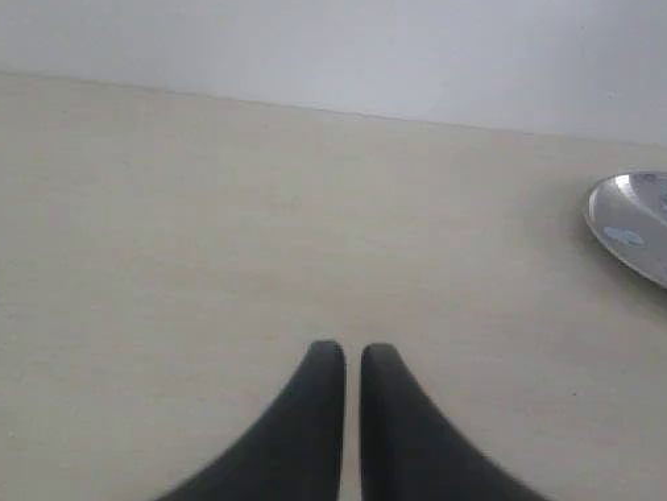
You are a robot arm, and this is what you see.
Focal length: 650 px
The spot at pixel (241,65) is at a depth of 67.3 centimeters.
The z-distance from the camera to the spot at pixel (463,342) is 39.5 centimeters.
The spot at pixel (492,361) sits 38.1 centimeters from the camera.
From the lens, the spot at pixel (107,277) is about 43.1 centimeters away.
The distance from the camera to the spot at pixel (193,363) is 36.9 centimeters.
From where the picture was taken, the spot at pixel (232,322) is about 40.0 centimeters away.
